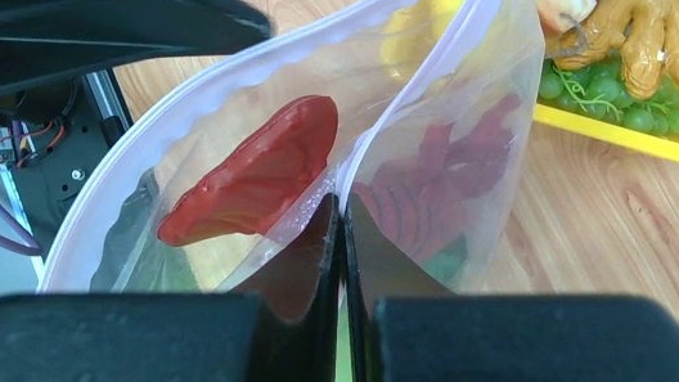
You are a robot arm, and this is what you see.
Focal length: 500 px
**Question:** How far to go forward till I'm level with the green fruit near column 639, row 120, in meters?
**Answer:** Ignoring sideways offset, the green fruit near column 639, row 120 is ahead of the fingertips along the gripper's axis by 0.149 m.

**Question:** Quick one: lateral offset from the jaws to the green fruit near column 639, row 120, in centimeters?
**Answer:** With respect to the gripper tips, the lateral displacement of the green fruit near column 639, row 120 is 20.5 cm right.

